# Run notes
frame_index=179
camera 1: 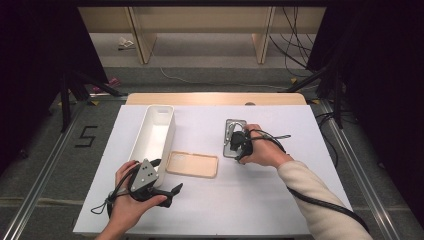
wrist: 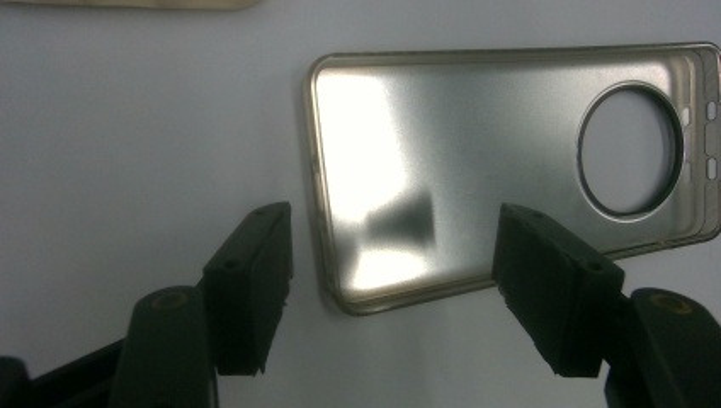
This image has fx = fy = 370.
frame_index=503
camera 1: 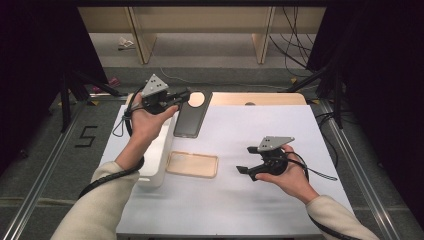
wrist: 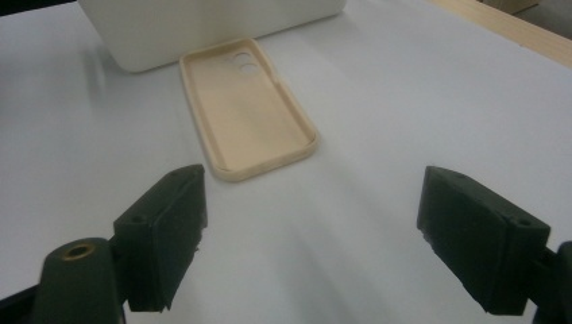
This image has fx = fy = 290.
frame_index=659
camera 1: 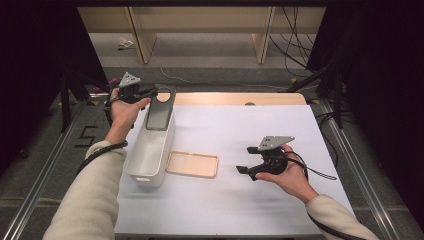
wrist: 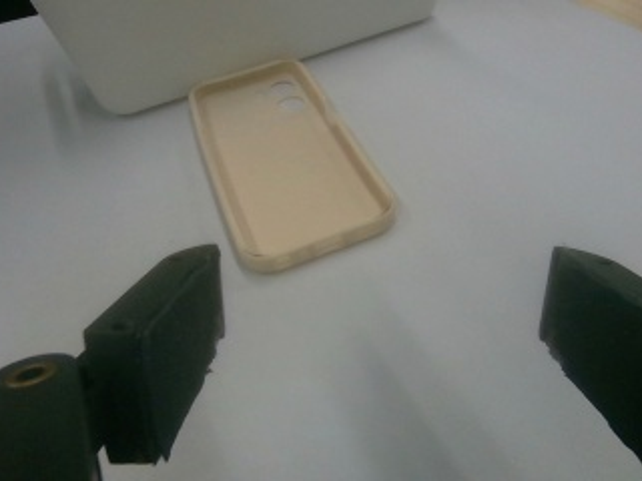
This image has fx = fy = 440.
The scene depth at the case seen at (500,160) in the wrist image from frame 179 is 13.8 centimeters.
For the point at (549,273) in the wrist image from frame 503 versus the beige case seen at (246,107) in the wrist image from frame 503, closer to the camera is the point at (549,273) in the wrist image from frame 503.
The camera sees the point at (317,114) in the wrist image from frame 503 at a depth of 24.9 centimeters.
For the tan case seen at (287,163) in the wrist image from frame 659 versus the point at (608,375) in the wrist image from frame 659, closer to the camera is the point at (608,375) in the wrist image from frame 659.
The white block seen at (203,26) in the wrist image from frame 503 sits 28.5 centimeters from the camera.
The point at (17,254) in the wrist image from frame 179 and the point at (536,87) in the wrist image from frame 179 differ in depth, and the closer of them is the point at (17,254) in the wrist image from frame 179.
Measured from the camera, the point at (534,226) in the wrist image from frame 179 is 8.3 centimeters away.
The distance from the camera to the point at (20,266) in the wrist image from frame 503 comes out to 17.8 centimeters.
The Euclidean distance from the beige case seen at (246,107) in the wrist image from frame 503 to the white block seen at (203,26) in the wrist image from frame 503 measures 10.1 centimeters.
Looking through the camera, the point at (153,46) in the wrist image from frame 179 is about 10.2 centimeters away.
